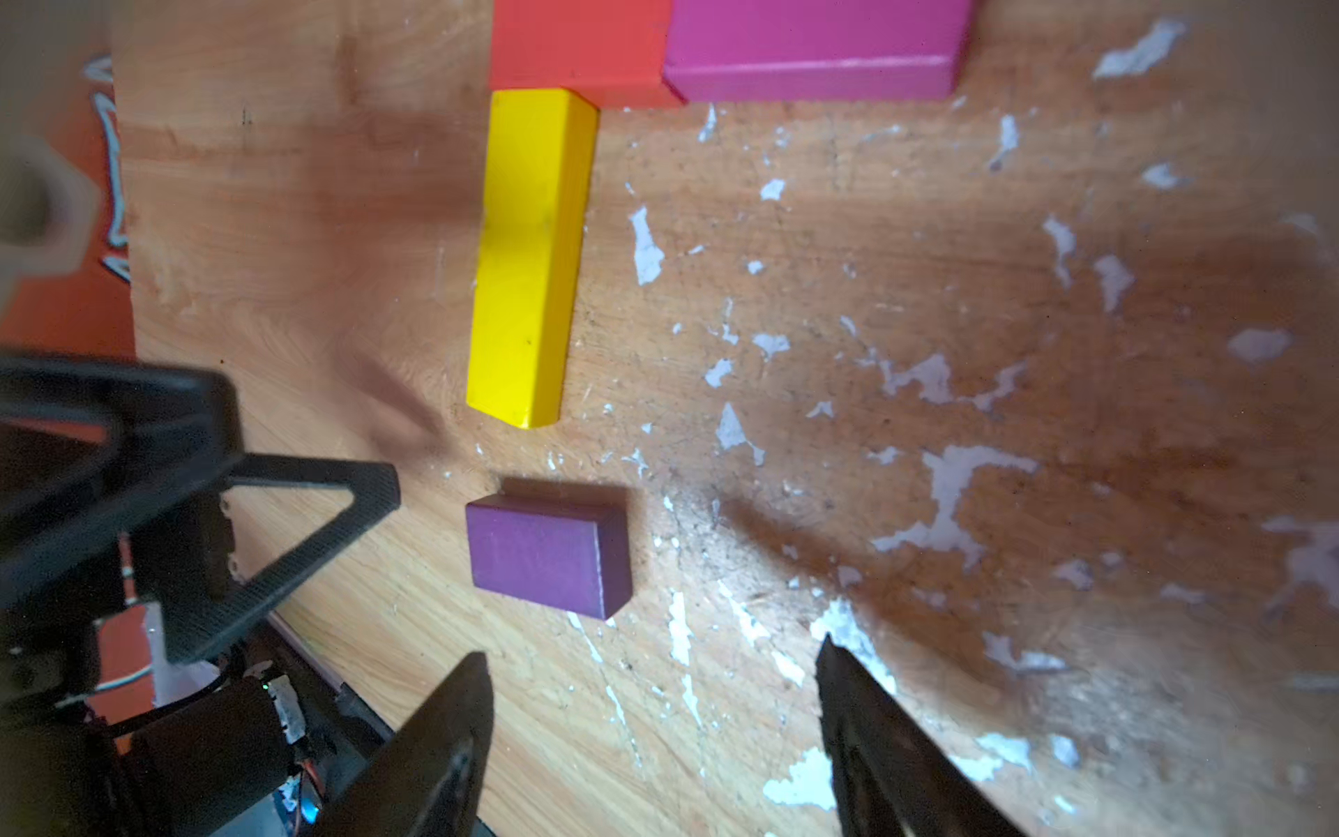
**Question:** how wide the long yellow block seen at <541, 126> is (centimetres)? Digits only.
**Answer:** 3.3

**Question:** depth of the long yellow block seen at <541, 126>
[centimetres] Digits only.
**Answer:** 13.3

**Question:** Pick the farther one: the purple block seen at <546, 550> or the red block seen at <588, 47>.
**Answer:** purple block

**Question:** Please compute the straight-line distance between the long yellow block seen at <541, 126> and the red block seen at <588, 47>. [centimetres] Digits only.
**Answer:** 2.3

